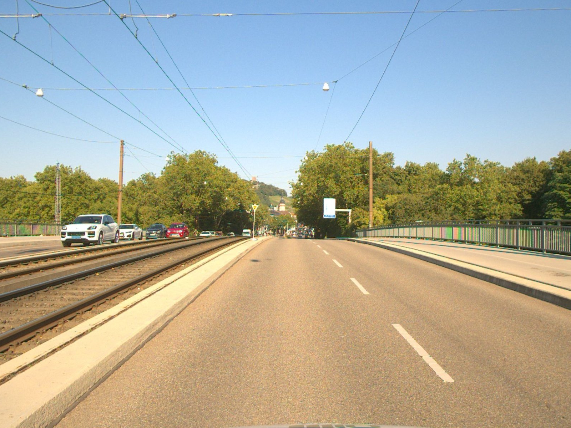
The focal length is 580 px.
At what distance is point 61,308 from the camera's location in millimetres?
9111

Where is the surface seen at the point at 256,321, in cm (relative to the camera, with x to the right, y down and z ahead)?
(-41, 145, 816)

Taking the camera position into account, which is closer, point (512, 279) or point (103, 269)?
point (512, 279)

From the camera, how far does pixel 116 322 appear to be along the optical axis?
716cm

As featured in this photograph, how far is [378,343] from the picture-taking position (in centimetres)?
689

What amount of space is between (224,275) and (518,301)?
6.76 m

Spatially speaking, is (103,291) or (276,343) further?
(103,291)

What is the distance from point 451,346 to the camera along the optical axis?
6.74m

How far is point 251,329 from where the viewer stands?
7667mm

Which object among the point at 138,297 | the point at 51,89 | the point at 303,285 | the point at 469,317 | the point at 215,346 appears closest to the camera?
the point at 215,346

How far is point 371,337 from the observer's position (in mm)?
7166

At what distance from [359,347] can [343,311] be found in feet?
7.92

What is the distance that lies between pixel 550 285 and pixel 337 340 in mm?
6379

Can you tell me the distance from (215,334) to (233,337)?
33 cm

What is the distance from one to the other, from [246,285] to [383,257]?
987 cm

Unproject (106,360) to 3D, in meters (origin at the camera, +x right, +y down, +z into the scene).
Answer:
(-1.66, 1.30, 5.42)

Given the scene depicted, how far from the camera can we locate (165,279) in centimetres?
1295

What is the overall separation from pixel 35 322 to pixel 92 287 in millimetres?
3689

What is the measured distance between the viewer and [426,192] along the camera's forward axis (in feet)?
254

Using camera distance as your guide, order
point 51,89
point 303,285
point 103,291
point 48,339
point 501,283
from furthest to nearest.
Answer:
point 51,89 → point 501,283 → point 303,285 → point 103,291 → point 48,339

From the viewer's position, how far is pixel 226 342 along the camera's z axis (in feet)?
22.6

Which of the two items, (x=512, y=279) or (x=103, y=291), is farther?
(x=512, y=279)

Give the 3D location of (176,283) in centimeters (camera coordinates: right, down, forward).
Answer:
(-202, 124, 1080)
